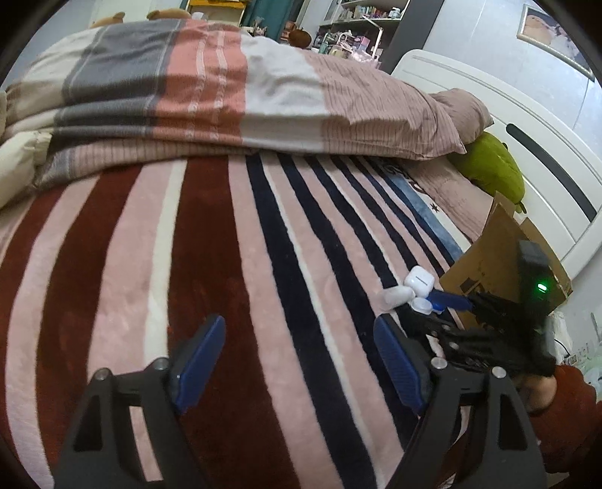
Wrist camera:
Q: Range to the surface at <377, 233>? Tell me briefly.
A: The surface at <377, 233> is at a depth of 14.1 in.
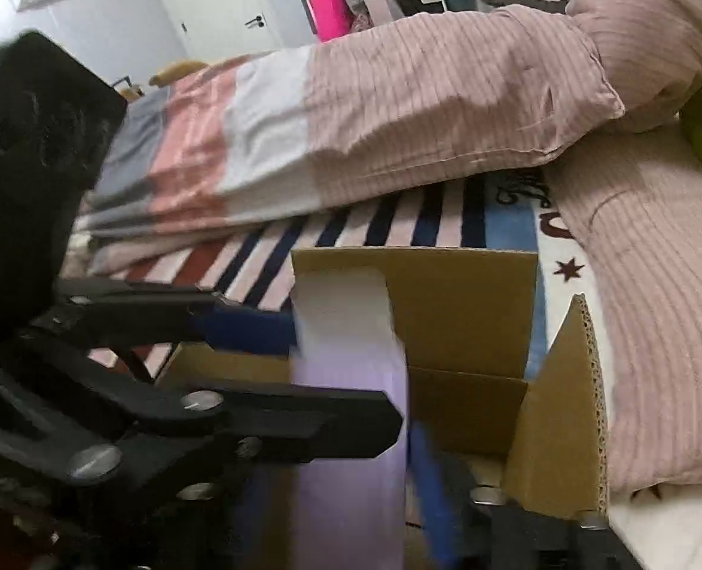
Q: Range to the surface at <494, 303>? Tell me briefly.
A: The surface at <494, 303> is at a depth of 6.7 in.
